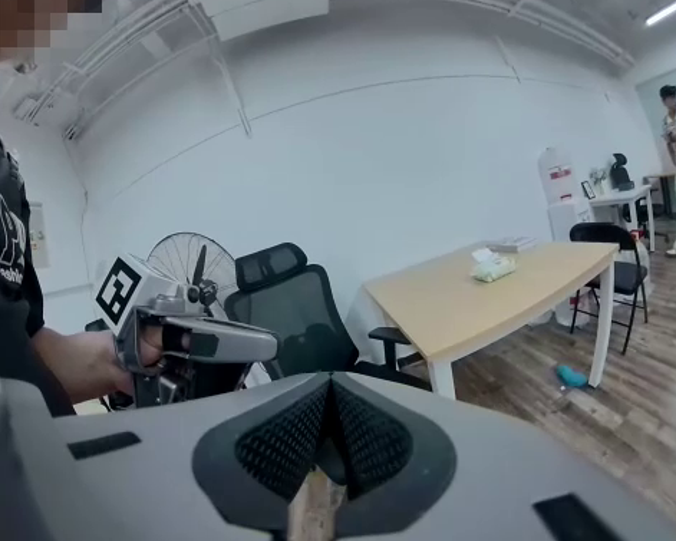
Query: Say whether the spot at pixel (x=300, y=347) is located less than 1 ft from the camera that shot this. Yes or no?
Result: No
Query: I wonder if the spot at pixel (x=437, y=246) is further away from the camera than the spot at pixel (x=411, y=309). Yes or no?
Result: Yes
Query: Work out how far the spot at pixel (x=182, y=191) is from the camera's viewpoint.
Result: 4.6 ft, roughly.
Query: What is the Euclidean distance between the spot at pixel (x=411, y=309) and the spot at pixel (x=185, y=95)?
Result: Best guess: 7.6 ft.
Query: What's the 3D distance the spot at pixel (x=182, y=191) to the spot at pixel (x=300, y=347)?
Result: My estimate is 4.8 ft.
Query: I need to know: is the spot at pixel (x=408, y=246) over 7 ft from the camera? Yes or no?
Result: No
